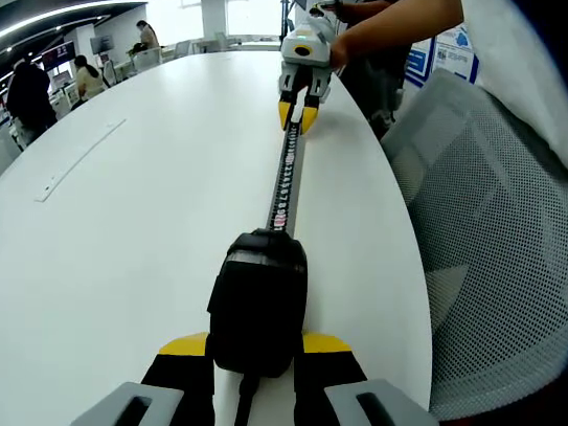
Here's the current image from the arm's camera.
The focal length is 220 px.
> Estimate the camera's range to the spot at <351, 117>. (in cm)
Approximately 45.1 cm.
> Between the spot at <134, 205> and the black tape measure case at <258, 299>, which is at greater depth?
the spot at <134, 205>
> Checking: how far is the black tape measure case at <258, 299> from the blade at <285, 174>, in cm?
20.0 cm or so.
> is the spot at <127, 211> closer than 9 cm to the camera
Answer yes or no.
no
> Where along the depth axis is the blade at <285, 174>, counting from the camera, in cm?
It's about 27.0 cm away.
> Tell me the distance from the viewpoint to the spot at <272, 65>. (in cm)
That's 88.1 cm.
